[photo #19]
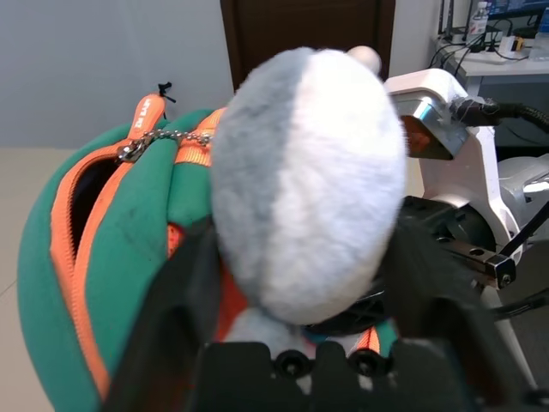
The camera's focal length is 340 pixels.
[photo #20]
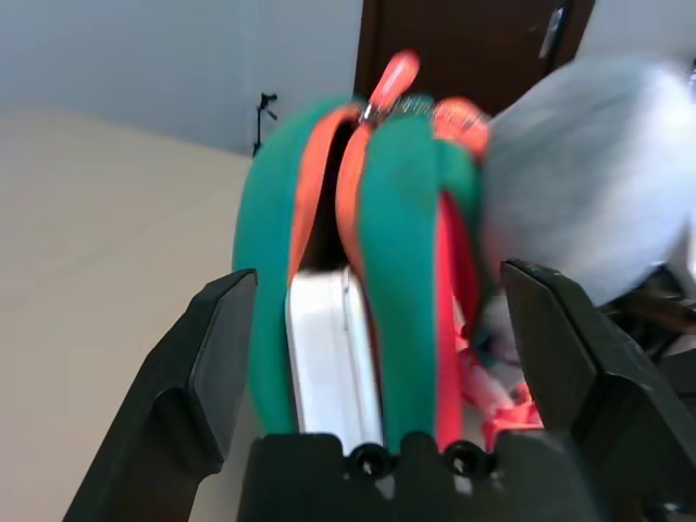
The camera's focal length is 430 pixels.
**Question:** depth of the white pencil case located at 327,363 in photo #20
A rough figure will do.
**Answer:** I'd say 16 cm.

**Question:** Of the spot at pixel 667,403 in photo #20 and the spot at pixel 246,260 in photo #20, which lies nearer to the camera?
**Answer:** the spot at pixel 667,403 in photo #20

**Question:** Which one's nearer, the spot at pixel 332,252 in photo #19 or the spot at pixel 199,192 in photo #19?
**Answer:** The spot at pixel 332,252 in photo #19, I think.

